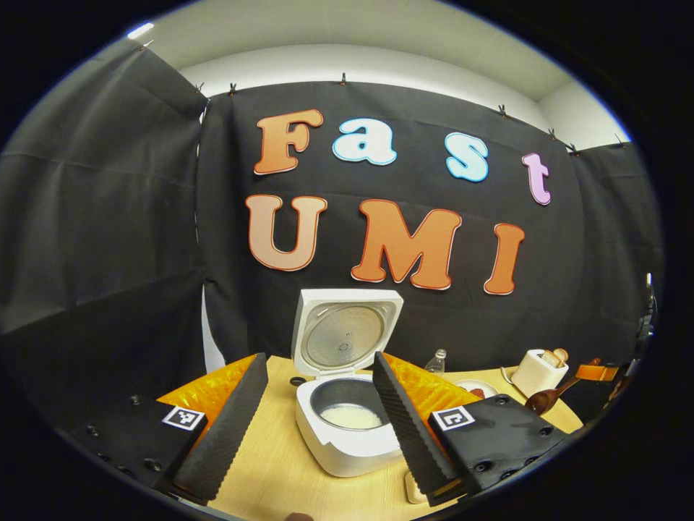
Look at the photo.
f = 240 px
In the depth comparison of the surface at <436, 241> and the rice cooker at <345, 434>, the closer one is the rice cooker at <345, 434>.
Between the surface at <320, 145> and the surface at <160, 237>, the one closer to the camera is the surface at <160, 237>.
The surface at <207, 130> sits 78.3 centimeters from the camera.
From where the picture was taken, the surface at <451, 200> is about 76.0 centimeters away.
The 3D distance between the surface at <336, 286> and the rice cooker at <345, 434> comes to 58.6 centimeters.
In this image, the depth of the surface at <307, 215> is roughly 80.9 centimeters.
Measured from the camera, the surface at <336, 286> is 82.9 centimeters away.
